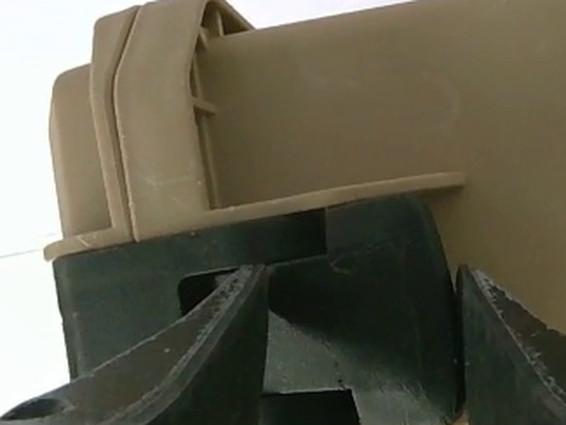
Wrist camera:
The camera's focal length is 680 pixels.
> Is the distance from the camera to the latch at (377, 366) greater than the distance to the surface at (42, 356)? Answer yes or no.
No.
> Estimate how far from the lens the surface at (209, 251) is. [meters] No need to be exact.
Around 0.16 m.
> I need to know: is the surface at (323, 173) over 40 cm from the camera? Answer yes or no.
No.
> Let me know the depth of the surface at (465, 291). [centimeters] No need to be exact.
Around 13 cm.
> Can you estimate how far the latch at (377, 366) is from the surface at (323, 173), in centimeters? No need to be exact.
Around 5 cm.
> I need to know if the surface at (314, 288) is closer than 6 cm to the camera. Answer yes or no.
No.
